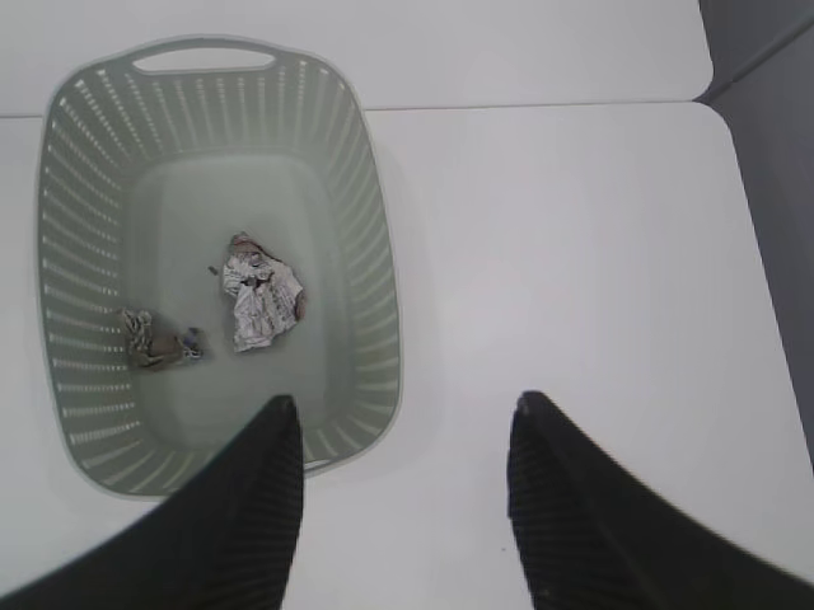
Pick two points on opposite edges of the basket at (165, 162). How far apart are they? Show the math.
True size: about 16.1 cm
Opposite edges: (40, 288), (387, 232)
Apparent size = sqrt((387 - 40)^2 + (288 - 232)^2) = 351 px
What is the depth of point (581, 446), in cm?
9.5
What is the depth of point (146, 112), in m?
0.342
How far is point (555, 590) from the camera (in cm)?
9.4
